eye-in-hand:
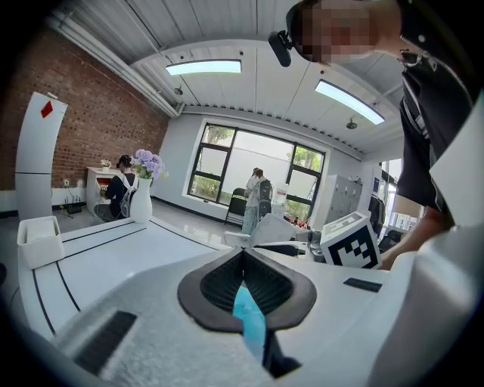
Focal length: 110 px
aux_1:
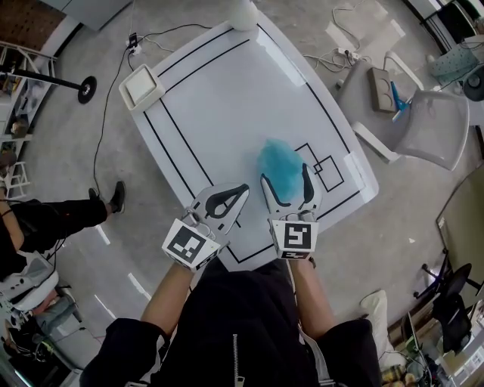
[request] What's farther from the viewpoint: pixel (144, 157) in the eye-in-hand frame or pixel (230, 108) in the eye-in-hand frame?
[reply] Pixel (230, 108) in the eye-in-hand frame.
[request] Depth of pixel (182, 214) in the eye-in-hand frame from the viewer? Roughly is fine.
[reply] About 267 cm.
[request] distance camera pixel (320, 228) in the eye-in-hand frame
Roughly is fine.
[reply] About 233 cm.
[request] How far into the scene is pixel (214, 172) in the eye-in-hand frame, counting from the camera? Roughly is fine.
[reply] About 313 cm.
